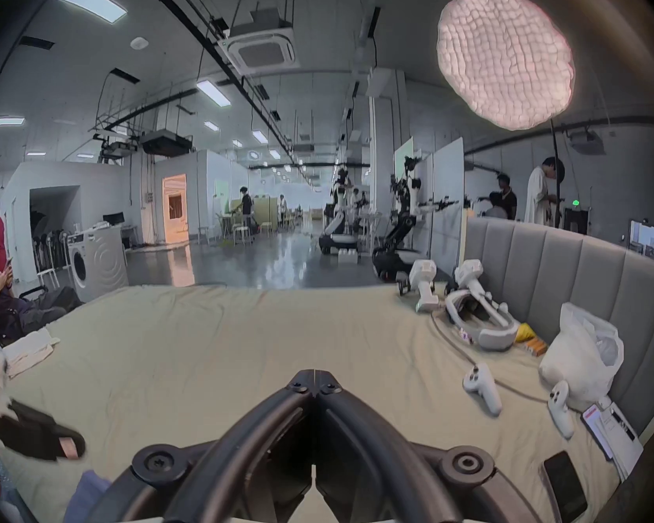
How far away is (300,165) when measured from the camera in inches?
266.46

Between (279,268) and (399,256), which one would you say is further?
(279,268)

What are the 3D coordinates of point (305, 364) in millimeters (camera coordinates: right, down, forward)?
(-50, 247, 494)

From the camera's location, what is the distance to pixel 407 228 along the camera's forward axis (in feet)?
8.542

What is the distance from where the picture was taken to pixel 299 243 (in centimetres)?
531.7

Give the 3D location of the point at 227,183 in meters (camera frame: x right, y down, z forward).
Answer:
(-3.335, -2.689, 6.832)

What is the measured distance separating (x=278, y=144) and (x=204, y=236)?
12.839ft

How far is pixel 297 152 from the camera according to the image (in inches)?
278.06

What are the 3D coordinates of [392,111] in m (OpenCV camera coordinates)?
(1.845, -4.160, 5.145)

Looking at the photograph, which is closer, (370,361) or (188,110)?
(370,361)

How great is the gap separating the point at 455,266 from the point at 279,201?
5449mm

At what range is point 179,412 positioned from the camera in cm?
30.0

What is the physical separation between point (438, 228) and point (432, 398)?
310.2 centimetres

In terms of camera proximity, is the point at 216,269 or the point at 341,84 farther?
the point at 341,84

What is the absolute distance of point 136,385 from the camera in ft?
1.088

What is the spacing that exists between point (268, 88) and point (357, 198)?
4736 millimetres

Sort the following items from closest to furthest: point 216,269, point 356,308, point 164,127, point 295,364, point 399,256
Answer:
point 295,364, point 356,308, point 399,256, point 216,269, point 164,127

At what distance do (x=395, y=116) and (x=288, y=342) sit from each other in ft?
21.583

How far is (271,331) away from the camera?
0.644 metres

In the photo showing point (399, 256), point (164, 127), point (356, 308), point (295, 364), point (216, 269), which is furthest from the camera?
point (164, 127)

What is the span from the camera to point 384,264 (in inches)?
101.67

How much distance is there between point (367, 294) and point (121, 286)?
9.223ft

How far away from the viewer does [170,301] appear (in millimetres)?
808
